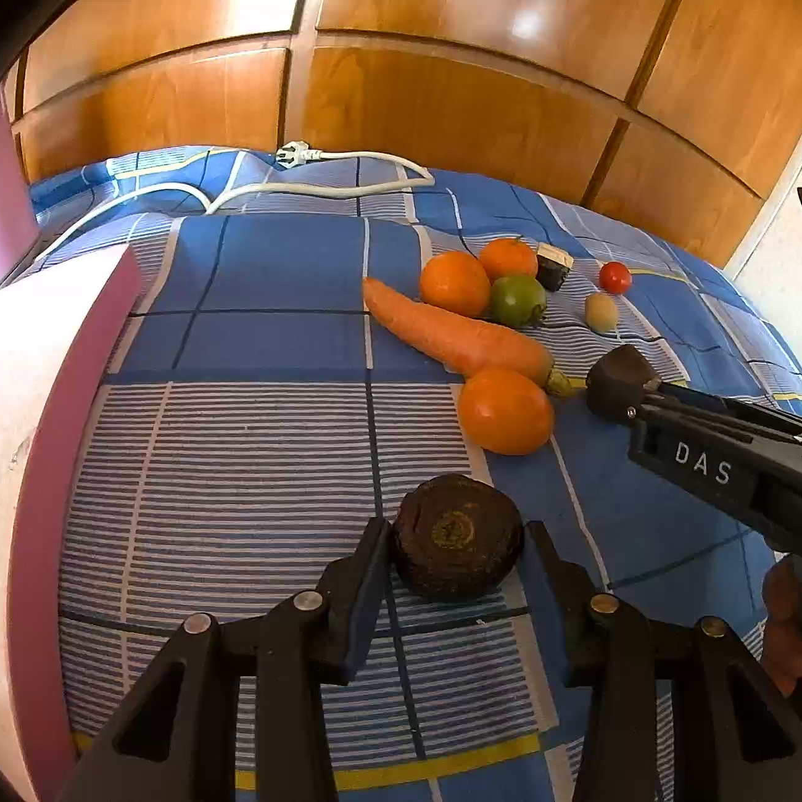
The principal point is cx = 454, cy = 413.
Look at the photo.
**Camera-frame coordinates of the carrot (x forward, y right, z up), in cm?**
(16.4, 0.5, 3.8)

